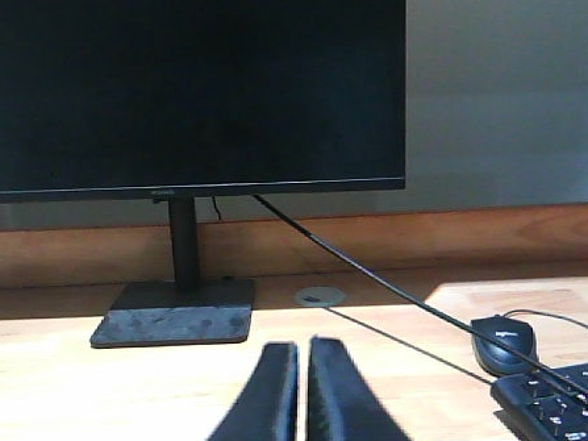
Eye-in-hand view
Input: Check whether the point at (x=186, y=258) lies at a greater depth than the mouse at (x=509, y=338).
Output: Yes.
